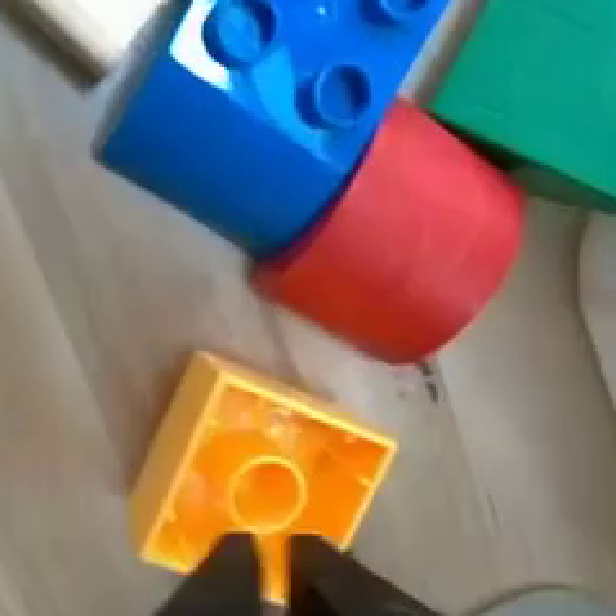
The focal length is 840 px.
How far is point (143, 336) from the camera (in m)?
0.142
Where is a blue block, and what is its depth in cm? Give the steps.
Pixel: (266, 86)
Opposite edges: (183, 5), (377, 122)
Apparent span = √((377 - 183)² + (122 - 5)²) = 227 px
Actual span ≈ 3.1 cm
Depth = focal length · actual span / apparent span = 840 · 3.1 / 227 = 11.5 cm
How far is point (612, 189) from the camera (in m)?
0.125
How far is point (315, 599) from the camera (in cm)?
8.5
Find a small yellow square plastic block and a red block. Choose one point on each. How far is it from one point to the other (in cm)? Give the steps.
Small yellow square plastic block: pixel (266, 465), depth ≈ 12.9 cm
Red block: pixel (390, 271), depth ≈ 12.8 cm
Offset in the image plane ≈ 3.5 cm
Depth offset = 12.9 - 12.8 = 0.1 cm
Straight-line distance = √(offset in the image plane² + depth offset²) = √(3.5² + 0.1²) = 3.5 cm
